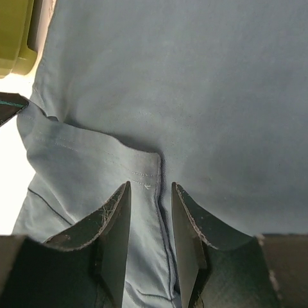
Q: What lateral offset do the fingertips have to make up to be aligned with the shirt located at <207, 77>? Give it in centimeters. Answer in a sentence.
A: The left/right displacement of the shirt located at <207, 77> relative to the tool tip is 3.4 cm to the right.
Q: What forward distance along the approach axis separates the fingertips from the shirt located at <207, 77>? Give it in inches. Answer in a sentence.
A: The forward offset of the shirt located at <207, 77> from the gripper's fingertips along the approach axis is 2.1 in.
